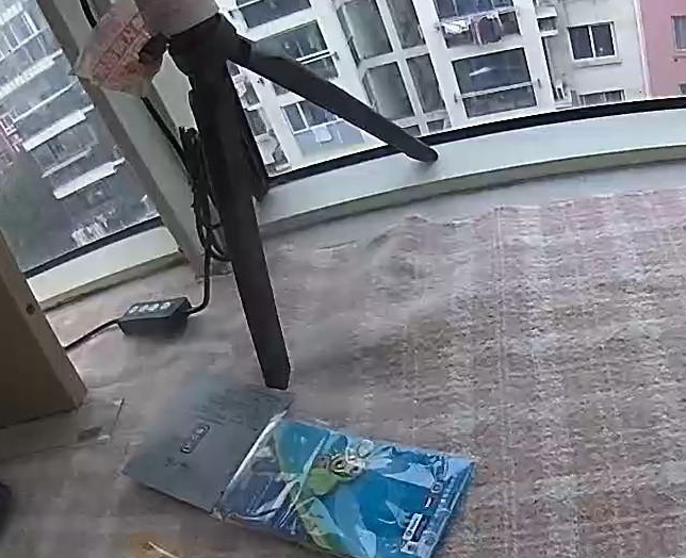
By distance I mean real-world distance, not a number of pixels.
The straight-line distance between pixel x=439, y=282 and pixel x=494, y=379 is 81 millimeters.
The straight-line distance between pixel x=125, y=425 and pixel x=360, y=528 is 190 millimeters.
The straight-line distance between pixel x=216, y=52 and pixel x=640, y=259 is 235 millimeters.
Relative to the camera, pixel x=360, y=528 sits at a depth of 245 millimeters.
Of pixel x=494, y=379 and pixel x=125, y=425, the more remote from the camera is pixel x=125, y=425.
In the depth comparison of pixel x=1, y=478 and pixel x=640, y=259, the closer one is pixel x=640, y=259.
